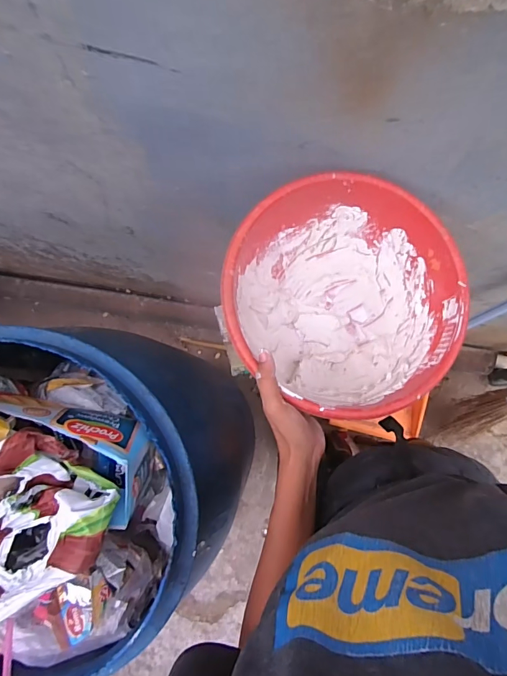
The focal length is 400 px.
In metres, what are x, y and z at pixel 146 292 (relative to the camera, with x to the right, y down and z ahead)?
(-0.333, -0.140, 1.289)

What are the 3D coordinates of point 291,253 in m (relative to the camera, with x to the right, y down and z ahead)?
(0.049, -0.105, 0.511)

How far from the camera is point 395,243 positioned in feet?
1.60

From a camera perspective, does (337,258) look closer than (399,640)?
No

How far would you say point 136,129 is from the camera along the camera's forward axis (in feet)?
1.54

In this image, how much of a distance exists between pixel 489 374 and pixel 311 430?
105.3cm

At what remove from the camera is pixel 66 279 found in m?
1.26

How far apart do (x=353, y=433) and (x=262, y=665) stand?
1084mm

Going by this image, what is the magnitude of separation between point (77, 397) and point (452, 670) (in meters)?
0.45

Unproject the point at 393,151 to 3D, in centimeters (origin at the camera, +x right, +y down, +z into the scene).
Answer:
(14.3, -18.8, 41.9)

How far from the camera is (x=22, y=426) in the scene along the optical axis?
0.41 m

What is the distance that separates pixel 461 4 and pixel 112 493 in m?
0.49

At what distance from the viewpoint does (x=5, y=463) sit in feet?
1.25

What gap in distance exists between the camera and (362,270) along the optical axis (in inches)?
20.14

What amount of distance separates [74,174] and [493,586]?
0.65m

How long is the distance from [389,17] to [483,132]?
0.474 feet

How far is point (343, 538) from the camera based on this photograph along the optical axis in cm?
26.2

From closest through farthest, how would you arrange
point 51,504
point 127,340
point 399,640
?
point 399,640 < point 51,504 < point 127,340

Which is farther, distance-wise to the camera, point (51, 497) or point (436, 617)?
point (51, 497)

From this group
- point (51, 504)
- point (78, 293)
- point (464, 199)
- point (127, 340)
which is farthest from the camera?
point (78, 293)

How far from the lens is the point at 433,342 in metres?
0.45

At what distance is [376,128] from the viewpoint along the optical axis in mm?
390

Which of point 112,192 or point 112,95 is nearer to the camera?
point 112,95
